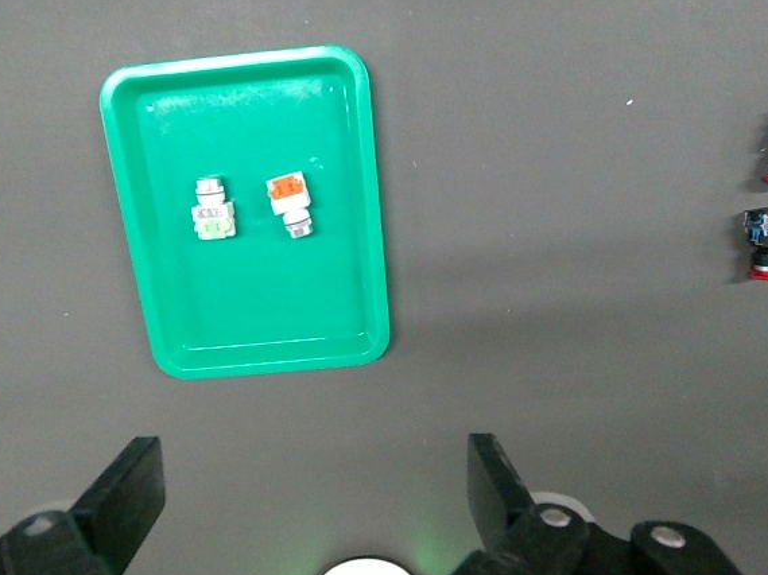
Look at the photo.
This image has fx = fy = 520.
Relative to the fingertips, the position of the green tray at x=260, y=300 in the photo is higher.
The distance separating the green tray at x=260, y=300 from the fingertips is 431 mm.
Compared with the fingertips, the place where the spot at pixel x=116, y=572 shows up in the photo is lower.
